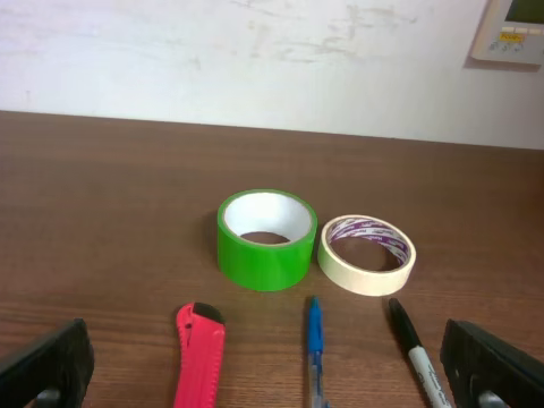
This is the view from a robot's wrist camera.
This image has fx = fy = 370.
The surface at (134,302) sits 301mm from the camera.
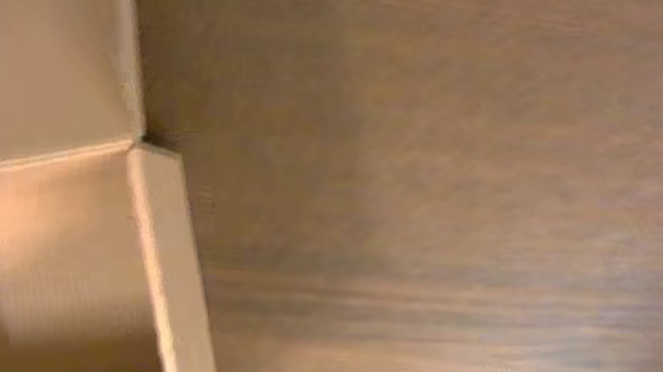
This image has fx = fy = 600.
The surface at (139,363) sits 294mm from the camera.
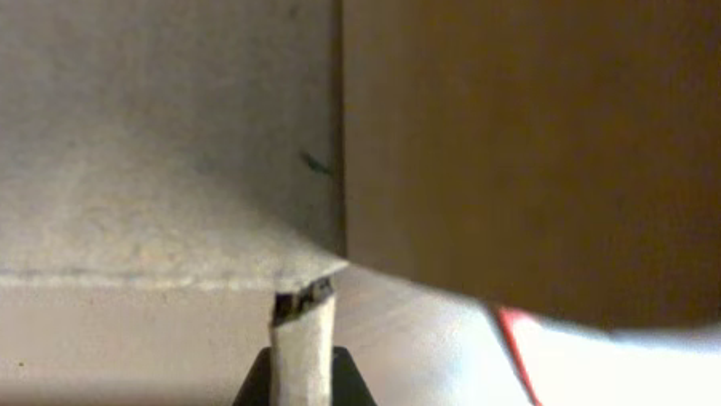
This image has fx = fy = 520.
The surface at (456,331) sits 417mm from the camera.
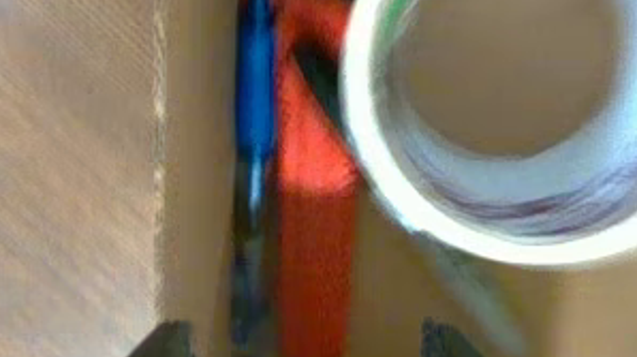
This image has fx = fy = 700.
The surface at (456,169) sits 224mm from the camera.
